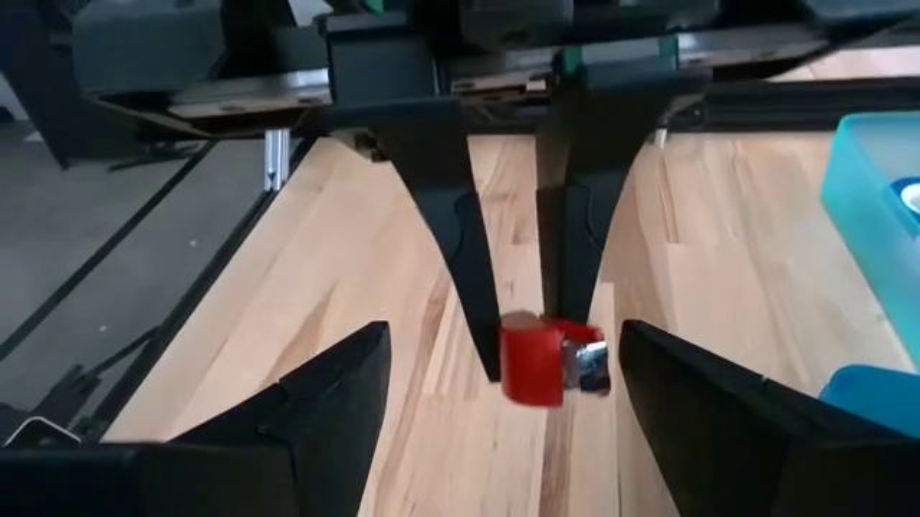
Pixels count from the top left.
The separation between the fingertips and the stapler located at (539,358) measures 0.9cm.
